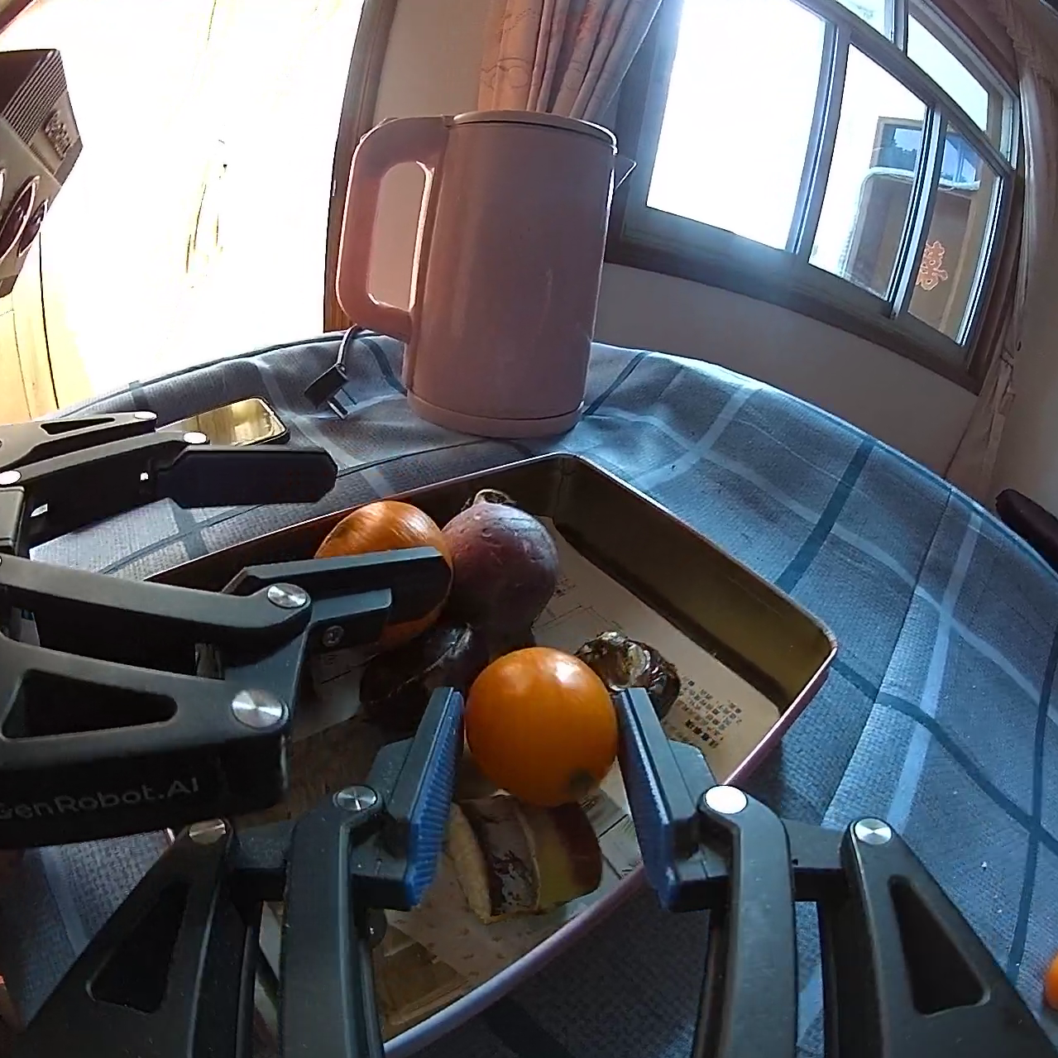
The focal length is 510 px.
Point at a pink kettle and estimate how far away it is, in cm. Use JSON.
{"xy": [495, 330], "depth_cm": 31.0}
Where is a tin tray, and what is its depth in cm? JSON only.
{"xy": [734, 614], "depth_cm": 19.1}
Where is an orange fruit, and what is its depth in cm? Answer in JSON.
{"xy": [540, 718], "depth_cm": 10.4}
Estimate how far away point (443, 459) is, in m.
0.29
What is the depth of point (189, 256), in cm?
76.9
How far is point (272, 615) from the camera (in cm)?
7.5
